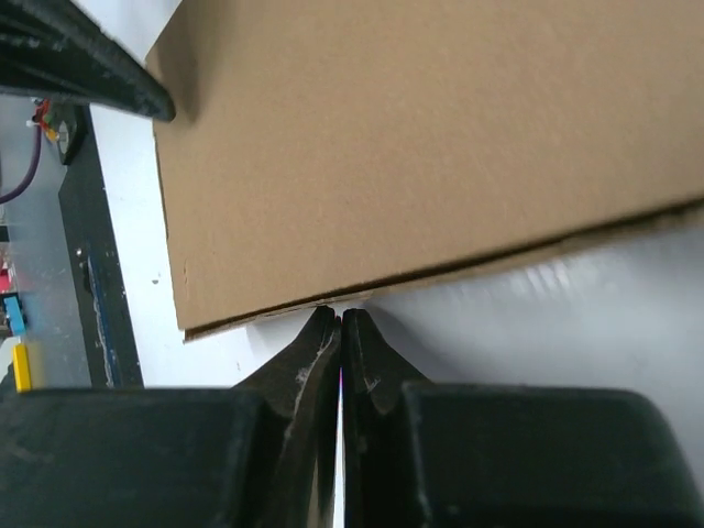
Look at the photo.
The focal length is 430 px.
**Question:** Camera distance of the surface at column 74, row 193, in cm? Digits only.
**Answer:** 41.7

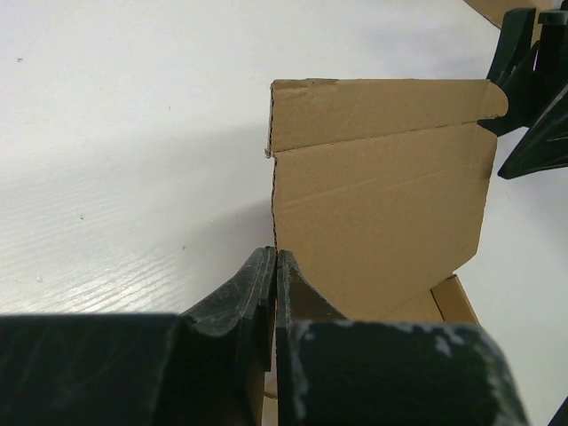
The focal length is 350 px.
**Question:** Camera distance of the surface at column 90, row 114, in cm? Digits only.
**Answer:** 25.5

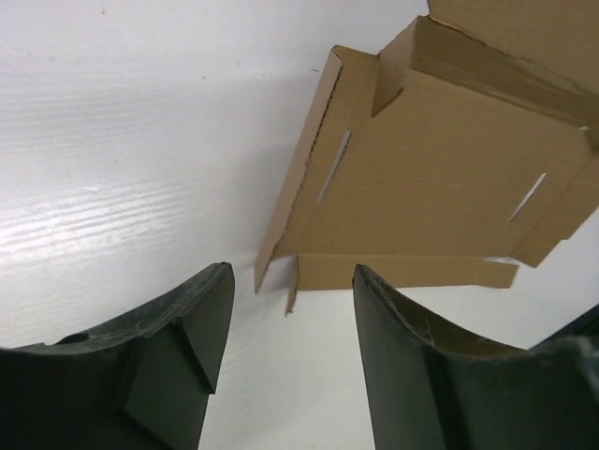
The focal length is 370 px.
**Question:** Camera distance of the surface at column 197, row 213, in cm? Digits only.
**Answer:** 24.2

